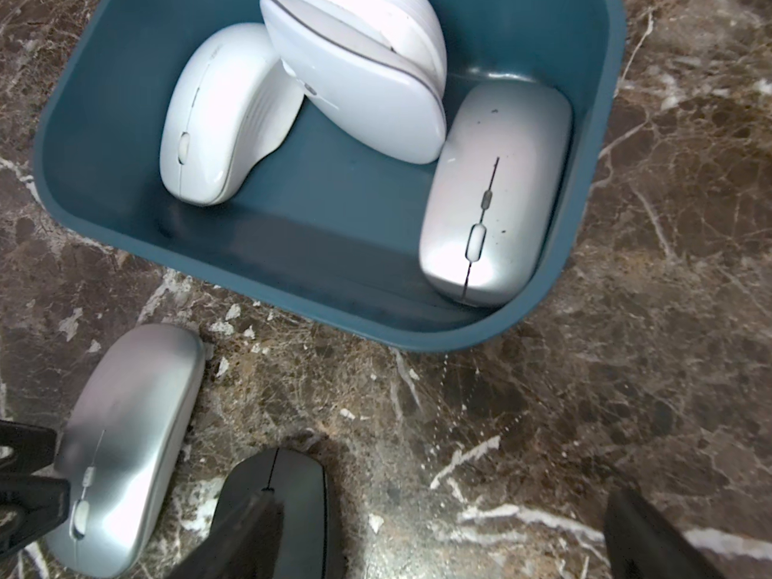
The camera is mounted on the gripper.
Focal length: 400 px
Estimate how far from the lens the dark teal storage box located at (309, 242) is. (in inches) 8.6 inches
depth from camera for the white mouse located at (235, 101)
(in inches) 8.3 inches
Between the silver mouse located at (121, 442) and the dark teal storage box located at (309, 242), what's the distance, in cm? 12.6 centimetres
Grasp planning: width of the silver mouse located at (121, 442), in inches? 2.2 inches
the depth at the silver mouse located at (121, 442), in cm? 18.9 centimetres
